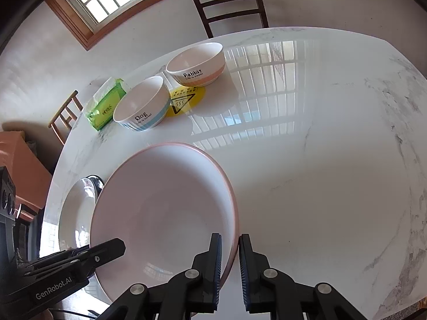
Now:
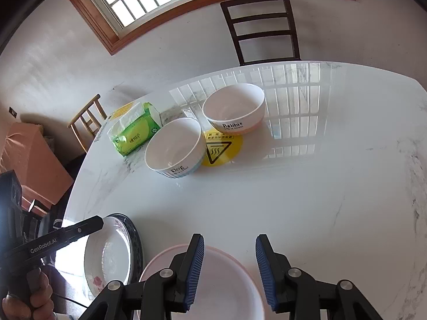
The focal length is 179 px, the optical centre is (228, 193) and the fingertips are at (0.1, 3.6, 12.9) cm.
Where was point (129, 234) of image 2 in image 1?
[96, 190]
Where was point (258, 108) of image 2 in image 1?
[216, 55]
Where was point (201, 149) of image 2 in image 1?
[164, 99]
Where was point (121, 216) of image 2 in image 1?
[92, 177]
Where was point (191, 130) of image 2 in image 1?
[154, 83]
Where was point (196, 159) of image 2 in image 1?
[159, 107]
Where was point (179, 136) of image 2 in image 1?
[144, 94]
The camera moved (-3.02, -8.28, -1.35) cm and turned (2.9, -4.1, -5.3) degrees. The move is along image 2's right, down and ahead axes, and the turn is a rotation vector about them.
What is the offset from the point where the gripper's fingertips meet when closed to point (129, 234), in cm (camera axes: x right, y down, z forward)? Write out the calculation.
Match in image 1: (96, 190)
Lens distortion: too large to triangulate
Estimated depth ≈ 26.0 cm
Right of the camera ≈ -16.5 cm
Down from the camera ≈ 6.8 cm
Offset = (right, down, depth) - fingertips = (-16.5, 6.8, 26.0) - (0.1, 3.6, 12.9) = (-16.6, 3.2, 13.1) cm
If I closed now, would that point be between the fingertips? no
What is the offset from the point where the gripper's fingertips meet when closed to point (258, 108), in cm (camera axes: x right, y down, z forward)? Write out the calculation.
Match in image 1: (216, 55)
Lens distortion: too large to triangulate
Estimated depth ≈ 25.6 cm
Right of the camera ≈ 4.7 cm
Down from the camera ≈ -13.3 cm
Offset = (right, down, depth) - fingertips = (4.7, -13.3, 25.6) - (0.1, 3.6, 12.9) = (4.6, -16.9, 12.7) cm
If I closed now, would that point be between the fingertips? no
